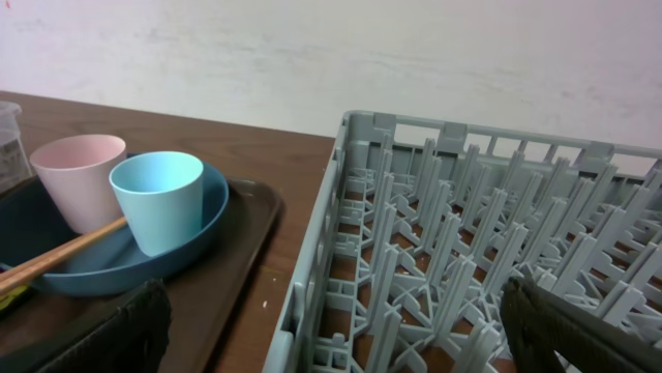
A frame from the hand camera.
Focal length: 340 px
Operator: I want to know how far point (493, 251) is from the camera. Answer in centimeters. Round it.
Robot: ~36 cm
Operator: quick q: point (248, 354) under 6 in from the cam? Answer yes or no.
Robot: no
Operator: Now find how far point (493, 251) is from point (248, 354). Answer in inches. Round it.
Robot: ~11 in
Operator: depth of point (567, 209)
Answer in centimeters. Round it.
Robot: ~39 cm
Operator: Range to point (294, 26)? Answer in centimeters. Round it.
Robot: ~54 cm
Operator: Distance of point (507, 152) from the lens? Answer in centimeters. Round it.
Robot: ~58 cm
